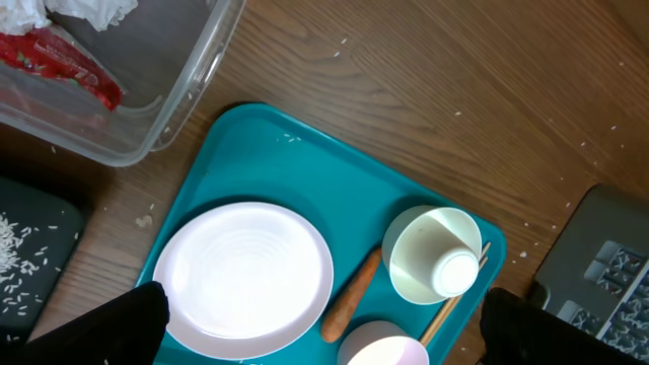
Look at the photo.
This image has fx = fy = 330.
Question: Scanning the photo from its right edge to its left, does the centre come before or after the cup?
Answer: After

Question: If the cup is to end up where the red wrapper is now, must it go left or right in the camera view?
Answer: Left

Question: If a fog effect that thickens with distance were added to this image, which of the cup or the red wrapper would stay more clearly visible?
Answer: The red wrapper

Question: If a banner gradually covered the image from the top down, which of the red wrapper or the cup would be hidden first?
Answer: The red wrapper

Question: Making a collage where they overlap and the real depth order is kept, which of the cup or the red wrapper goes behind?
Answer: The cup

